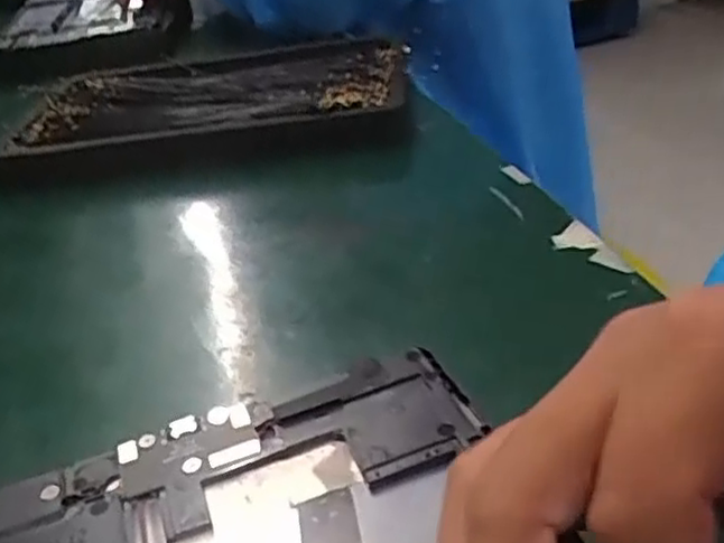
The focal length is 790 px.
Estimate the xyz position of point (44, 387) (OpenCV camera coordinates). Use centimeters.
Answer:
(-11.6, 4.2, 28.7)

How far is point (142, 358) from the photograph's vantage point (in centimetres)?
29.6

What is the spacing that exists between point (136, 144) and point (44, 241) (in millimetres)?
77

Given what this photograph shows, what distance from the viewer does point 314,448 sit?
20.6 centimetres

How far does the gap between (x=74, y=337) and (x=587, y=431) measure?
0.234 m

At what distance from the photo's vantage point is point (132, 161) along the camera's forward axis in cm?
43.1

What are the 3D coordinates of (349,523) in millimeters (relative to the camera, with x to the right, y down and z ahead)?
(-3, 59, 184)

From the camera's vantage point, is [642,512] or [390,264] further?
[390,264]

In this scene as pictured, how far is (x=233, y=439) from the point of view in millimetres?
211

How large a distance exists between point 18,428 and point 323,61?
0.338 m

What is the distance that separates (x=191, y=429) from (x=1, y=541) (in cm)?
5.3

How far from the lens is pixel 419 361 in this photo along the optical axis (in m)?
0.229

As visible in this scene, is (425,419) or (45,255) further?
(45,255)

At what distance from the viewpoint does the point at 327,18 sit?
714 millimetres

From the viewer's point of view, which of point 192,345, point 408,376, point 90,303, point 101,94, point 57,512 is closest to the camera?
point 57,512

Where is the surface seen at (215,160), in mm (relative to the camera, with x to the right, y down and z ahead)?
(-79, -60, 424)

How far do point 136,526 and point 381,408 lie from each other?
7.0 centimetres

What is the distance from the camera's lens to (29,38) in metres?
0.663

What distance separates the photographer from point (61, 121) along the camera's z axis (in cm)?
49.1

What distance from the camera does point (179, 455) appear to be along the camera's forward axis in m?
0.208

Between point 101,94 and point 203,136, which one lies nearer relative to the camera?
point 203,136

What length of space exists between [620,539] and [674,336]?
0.116 feet

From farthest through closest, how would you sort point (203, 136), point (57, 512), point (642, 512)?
point (203, 136), point (57, 512), point (642, 512)
